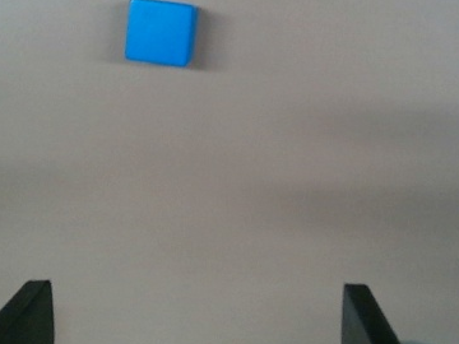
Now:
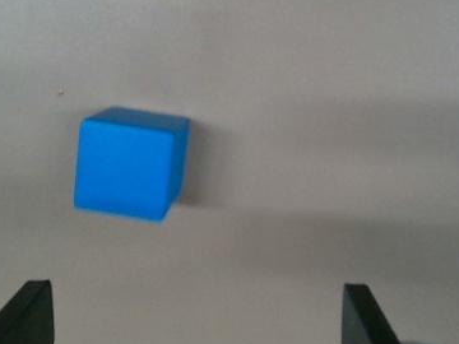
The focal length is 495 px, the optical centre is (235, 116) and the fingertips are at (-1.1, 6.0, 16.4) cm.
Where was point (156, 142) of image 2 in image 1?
[181, 12]
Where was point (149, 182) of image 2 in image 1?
[176, 39]
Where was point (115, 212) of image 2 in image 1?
[154, 60]
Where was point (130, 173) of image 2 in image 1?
[164, 33]
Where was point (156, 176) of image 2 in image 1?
[180, 34]
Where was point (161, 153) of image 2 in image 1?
[184, 19]
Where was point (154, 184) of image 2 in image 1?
[179, 40]
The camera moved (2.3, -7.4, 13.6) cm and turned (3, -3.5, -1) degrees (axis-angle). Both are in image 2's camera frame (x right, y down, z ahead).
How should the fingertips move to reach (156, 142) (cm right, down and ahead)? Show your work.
Same point in image 1: (181, 12)
Lens distortion: small
Corrected for the turn = (181, 12) rotated by (-3, 3.5, 1) degrees = (213, 39)
Parallax in y = 39 − 142 = -103 px
Pixels from centre = 39 − 116 = -77 px
Depth = (focal length × move down − pixels from centre × move ahead) ÷ parallax = (495 × (-7.4) − (-77) × 13.6) ÷ (-103) = (-3663 − (-1047.2)) ÷ (-103) = -2615.8 ÷ (-103) = 25.4 cm
Right of the camera = (x − centre x) × depth ÷ focal length = (156 − 235) × 25.4 ÷ 495 = -4.1 cm
Down from the camera = (y − centre y) × depth ÷ focal length = (142 − 116) × 25.4 ÷ 495 = 1.3 cm
From the fingertips = (right, down, depth) − fingertips = (-4.1, 1.3, 25.4) − (-1.1, 6.0, 16.4) = (-3.0, -4.7, 9.0) cm
Between the fingers? no
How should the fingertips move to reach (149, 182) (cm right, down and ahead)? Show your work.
Same point in image 1: (176, 39)
Lens distortion: small
Corrected for the turn = (176, 39) rotated by (-3, 3.5, 1) degrees = (208, 65)
Parallax in y = 65 − 182 = -117 px
Pixels from centre = 65 − 116 = -51 px
Depth = (focal length × move down − pixels from centre × move ahead) ÷ parallax = (495 × (-7.4) − (-51) × 13.6) ÷ (-117) = (-3663 − (-693.6)) ÷ (-117) = -2969.4 ÷ (-117) = 25.4 cm
Right of the camera = (x − centre x) × depth ÷ focal length = (149 − 235) × 25.4 ÷ 495 = -4.4 cm
Down from the camera = (y − centre y) × depth ÷ focal length = (182 − 116) × 25.4 ÷ 495 = 3.4 cm
From the fingertips = (right, down, depth) − fingertips = (-4.4, 3.4, 25.4) − (-1.1, 6.0, 16.4) = (-3.3, -2.6, 9.0) cm
Between the fingers? no
